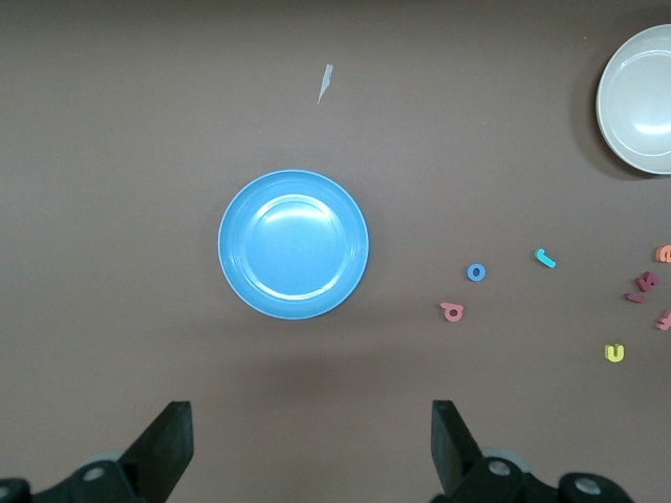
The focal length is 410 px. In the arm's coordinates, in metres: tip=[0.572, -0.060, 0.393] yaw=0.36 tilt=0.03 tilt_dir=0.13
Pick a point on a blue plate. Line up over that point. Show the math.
Blue plate: pixel (291, 231)
Going straight down, the gripper lands at: (323, 274)
Error right in the image ≈ -0.041 m
Error up in the image ≈ 0.060 m
Image right, in the arm's axes = (cos(yaw), sin(yaw)) = (cos(0.36), sin(0.36)) = (0.936, 0.352)
Image up, in the arm's axes = (-sin(yaw), cos(yaw)) = (-0.352, 0.936)
Move = error right * image right + error up * image up = -0.041 * (0.936, 0.352) + 0.060 * (-0.352, 0.936) = (-0.059, 0.042) m
Target = tip + move = (0.572, -0.060) + (-0.059, 0.042) = (0.513, -0.018) m
Distance to move = sqrt((-0.059)^2 + 0.042^2) = 0.072 m
Lined up to begin with (within 0.02 m)? 0.072 >= 0.02, so no
